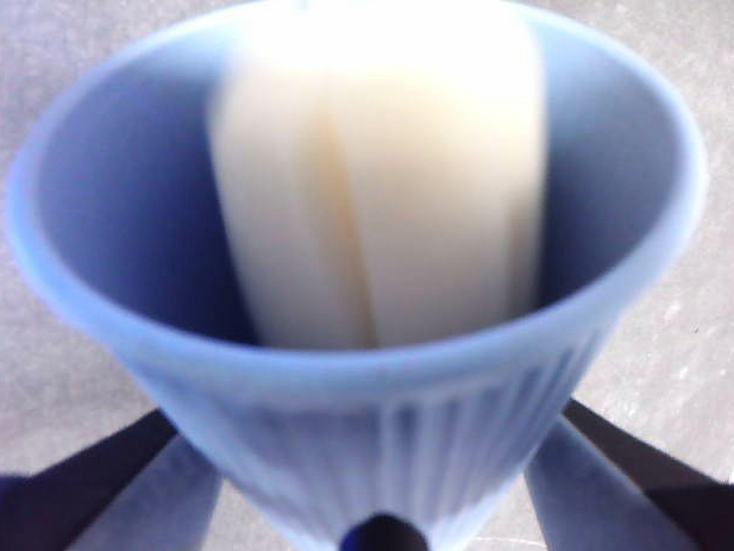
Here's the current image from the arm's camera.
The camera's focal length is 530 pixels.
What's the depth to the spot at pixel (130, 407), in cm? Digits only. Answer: 17.5
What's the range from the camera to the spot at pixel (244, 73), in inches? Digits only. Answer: 4.3
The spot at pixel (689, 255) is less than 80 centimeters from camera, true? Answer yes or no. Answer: yes
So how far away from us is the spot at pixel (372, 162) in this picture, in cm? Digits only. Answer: 12.3
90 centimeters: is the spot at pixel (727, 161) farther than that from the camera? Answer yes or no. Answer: no
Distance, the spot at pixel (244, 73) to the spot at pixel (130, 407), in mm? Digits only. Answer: 118
